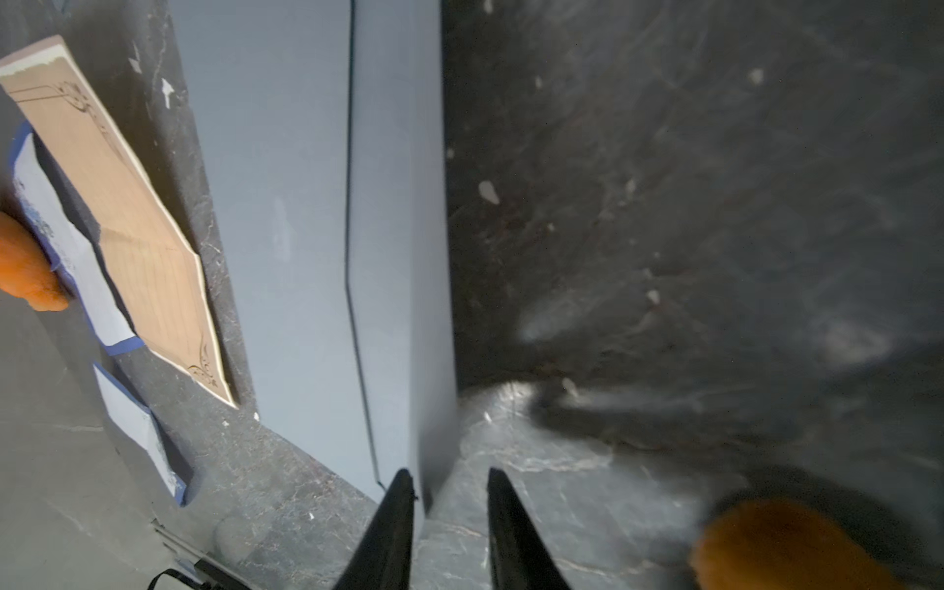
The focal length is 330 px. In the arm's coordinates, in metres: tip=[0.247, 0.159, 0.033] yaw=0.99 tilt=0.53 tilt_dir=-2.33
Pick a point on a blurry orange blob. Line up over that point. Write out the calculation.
Blurry orange blob: at (786, 546)
Spot straight below the gripper: (489, 434)
Error right in the image ≈ 0.072 m
Error up in the image ≈ 0.009 m, ignoring height (the point only appears below the landing spot because of the viewpoint)
Image right, in the arm's axes = (cos(yaw), sin(yaw)) = (cos(0.99), sin(0.99)) = (0.549, 0.836)
Image up, in the arm's axes = (-sin(yaw), cos(yaw)) = (-0.836, 0.549)
Move = error right * image right + error up * image up = 0.072 * (0.549, 0.836) + 0.009 * (-0.836, 0.549) = (0.032, 0.065) m
Goal = tip + move = (0.247, 0.159) + (0.032, 0.065) = (0.279, 0.224) m
Length of the move = sqrt(0.032^2 + 0.065^2) = 0.072 m
Already lined up (within 0.02 m)? 0.072 >= 0.02, so no
